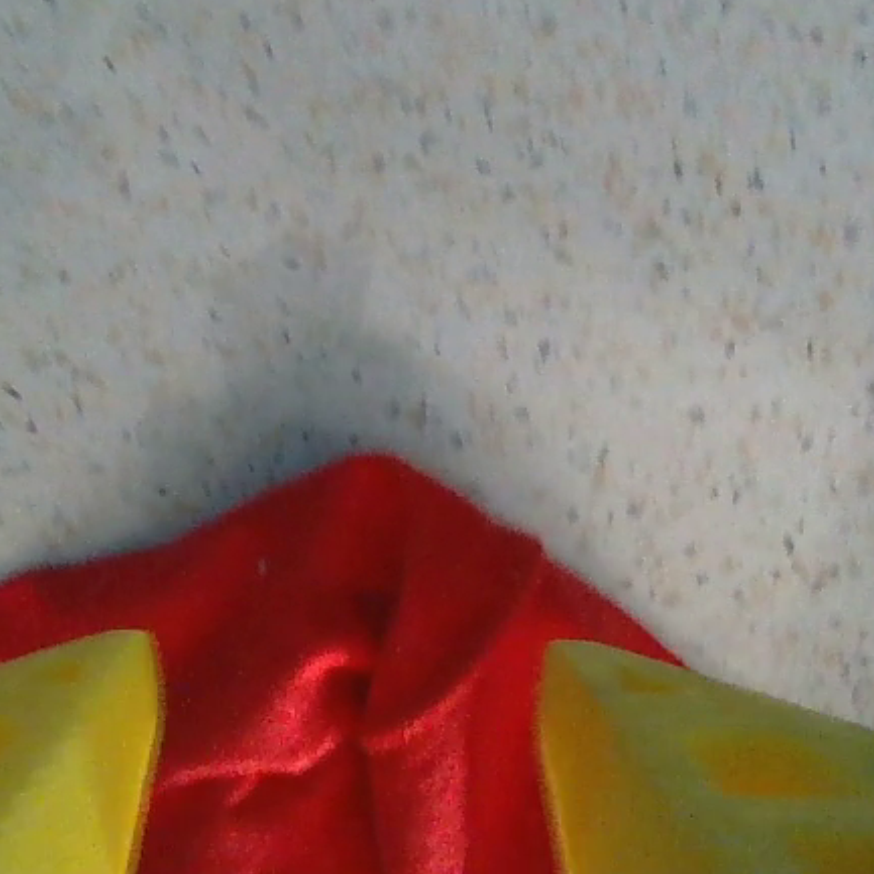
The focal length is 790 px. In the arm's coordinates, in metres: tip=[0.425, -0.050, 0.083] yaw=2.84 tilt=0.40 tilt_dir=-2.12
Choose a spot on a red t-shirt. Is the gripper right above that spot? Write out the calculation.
Red t-shirt: pixel (376, 574)
Going straight down, the gripper lands at: (321, 571)
Error right in the image ≈ 0.009 m
Error up in the image ≈ 0.000 m
Image right, in the arm's axes = (cos(yaw), sin(yaw)) = (cos(2.84), sin(2.84)) = (-0.955, 0.297)
Image up, in the arm's axes = (-sin(yaw), cos(yaw)) = (-0.297, -0.955)
Move = error right × image right + error up × image up = 0.009 × (-0.955, 0.297) + 0.000 × (-0.297, -0.955) = (-0.009, 0.003) m
Goal = tip + move = (0.425, -0.050) + (-0.009, 0.003) = (0.416, -0.047) m
Distance to move = √((-0.009)² + 0.003²) = 0.009 m
Lined up (within 0.02 m)? 0.009 < 0.02, so yes
